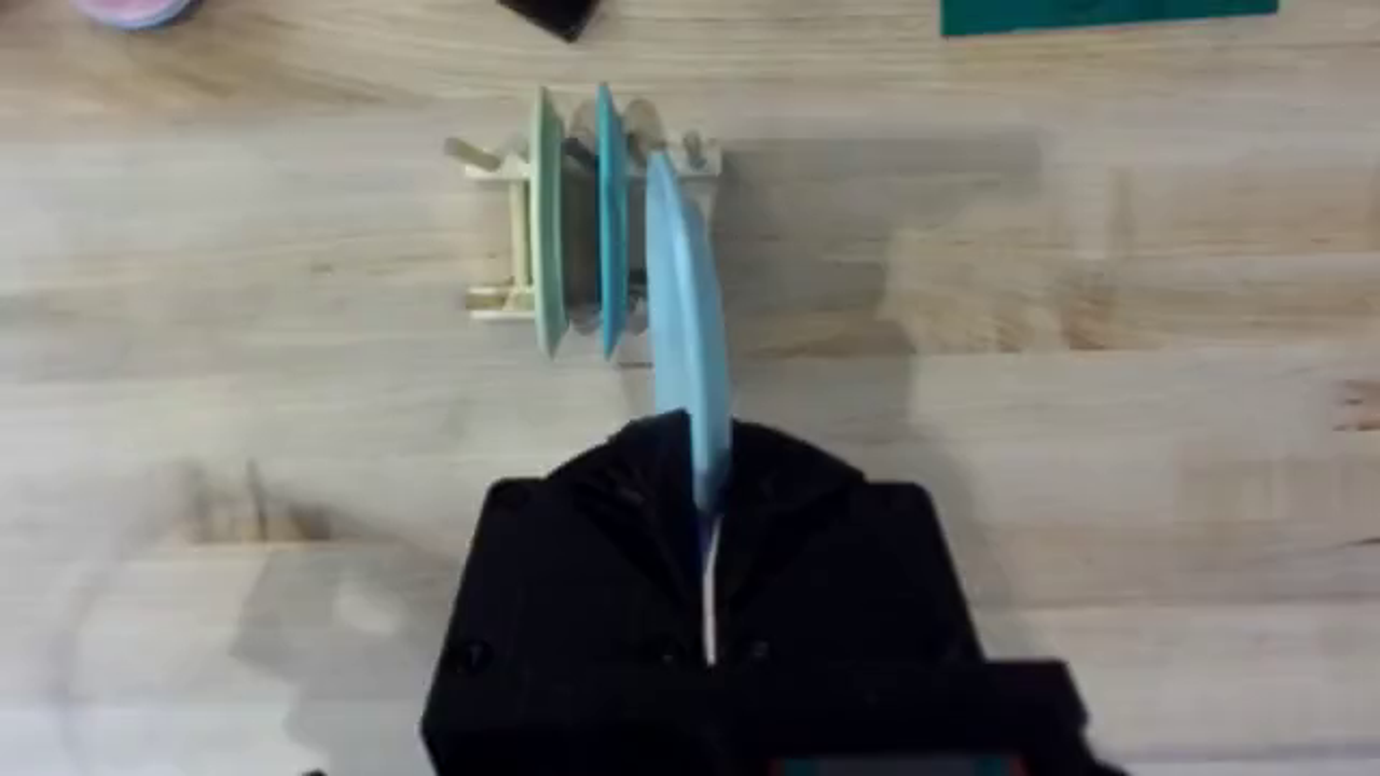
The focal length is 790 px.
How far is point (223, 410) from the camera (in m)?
0.420
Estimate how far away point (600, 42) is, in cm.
39.4
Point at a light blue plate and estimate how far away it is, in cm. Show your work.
Pixel: (611, 126)
Opposite edges: (611, 93), (615, 345)
Span in the image = sqrt((615 - 611)^2 + (345 - 93)^2) = 252 px
True span ≈ 9.8 cm
Distance from the camera = focal length * true span / span in the image = 790 * 9.8 / 252 = 30.7 cm
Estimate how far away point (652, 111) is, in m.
0.396
